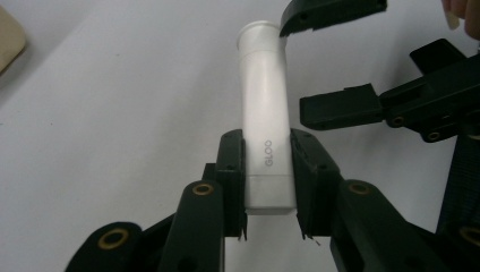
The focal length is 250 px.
true width of the white tube	1.6cm
